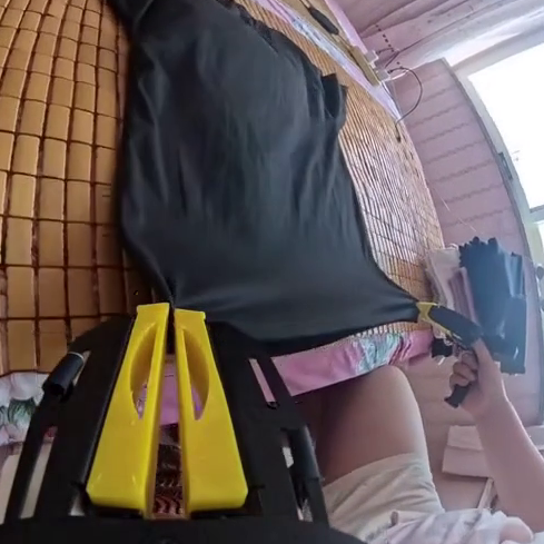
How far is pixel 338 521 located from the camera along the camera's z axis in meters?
0.353

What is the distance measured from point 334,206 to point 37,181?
0.486m

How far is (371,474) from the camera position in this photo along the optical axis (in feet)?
1.426

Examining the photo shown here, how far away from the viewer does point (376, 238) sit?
759mm

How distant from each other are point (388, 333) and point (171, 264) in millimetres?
552

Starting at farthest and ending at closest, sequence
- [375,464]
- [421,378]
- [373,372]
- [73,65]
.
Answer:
[421,378] > [373,372] > [375,464] > [73,65]

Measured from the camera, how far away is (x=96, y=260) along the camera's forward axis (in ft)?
0.851

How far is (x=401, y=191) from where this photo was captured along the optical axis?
106.7 cm

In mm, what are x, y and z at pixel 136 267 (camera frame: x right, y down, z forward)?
(-133, -6, 289)

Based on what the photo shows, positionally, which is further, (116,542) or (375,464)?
(375,464)

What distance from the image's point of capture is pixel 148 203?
311mm

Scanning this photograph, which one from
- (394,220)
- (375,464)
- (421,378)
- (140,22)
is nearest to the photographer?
(140,22)

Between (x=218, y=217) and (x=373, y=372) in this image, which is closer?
(x=218, y=217)

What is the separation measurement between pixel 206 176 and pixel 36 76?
9.41 inches

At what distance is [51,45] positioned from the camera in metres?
0.270

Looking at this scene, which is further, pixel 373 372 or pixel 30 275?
pixel 373 372

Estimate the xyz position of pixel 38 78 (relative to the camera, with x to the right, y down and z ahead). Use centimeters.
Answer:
(-24.0, -23.2, 24.8)

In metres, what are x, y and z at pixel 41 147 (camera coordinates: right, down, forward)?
(-0.218, -0.133, 0.240)

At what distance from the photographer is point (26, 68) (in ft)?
0.780

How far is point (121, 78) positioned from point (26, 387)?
386 millimetres

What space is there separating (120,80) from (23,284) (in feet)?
0.969

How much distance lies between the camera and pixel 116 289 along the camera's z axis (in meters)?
0.267

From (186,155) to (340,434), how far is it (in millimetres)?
571
